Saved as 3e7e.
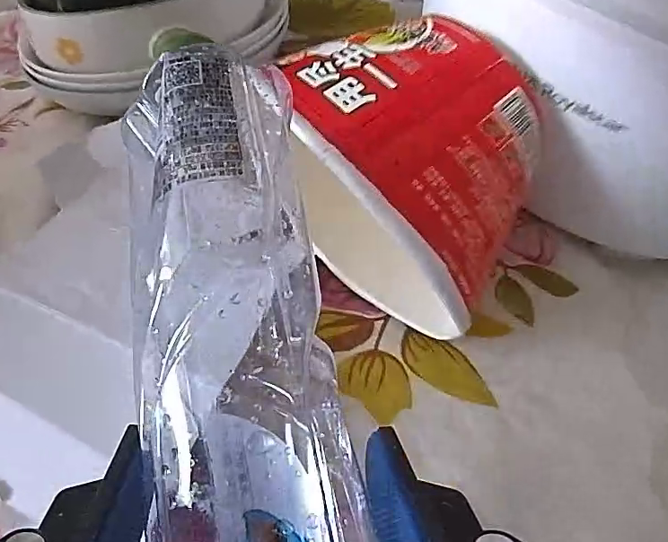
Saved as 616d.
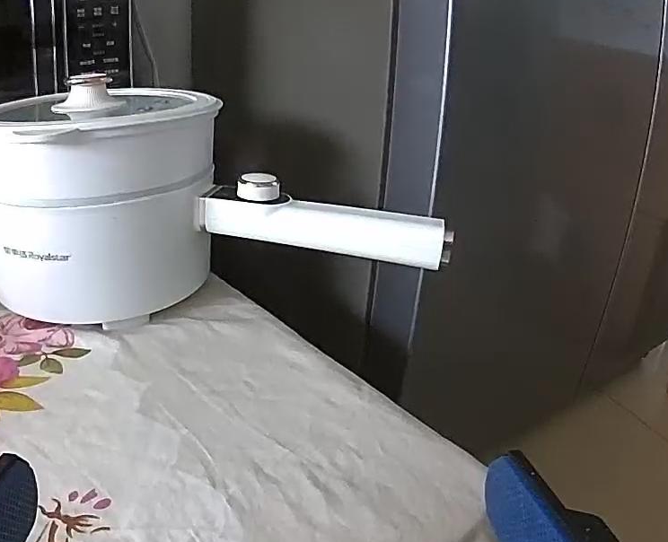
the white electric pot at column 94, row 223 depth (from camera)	39 cm
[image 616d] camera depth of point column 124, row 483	29 cm
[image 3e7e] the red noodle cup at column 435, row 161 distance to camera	19 cm
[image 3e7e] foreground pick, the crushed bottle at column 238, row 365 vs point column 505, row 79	The crushed bottle at column 238, row 365
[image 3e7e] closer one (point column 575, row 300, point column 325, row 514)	Point column 325, row 514
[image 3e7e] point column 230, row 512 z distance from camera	10 cm
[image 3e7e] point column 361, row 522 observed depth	10 cm
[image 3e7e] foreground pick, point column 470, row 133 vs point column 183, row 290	Point column 183, row 290
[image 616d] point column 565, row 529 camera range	8 cm
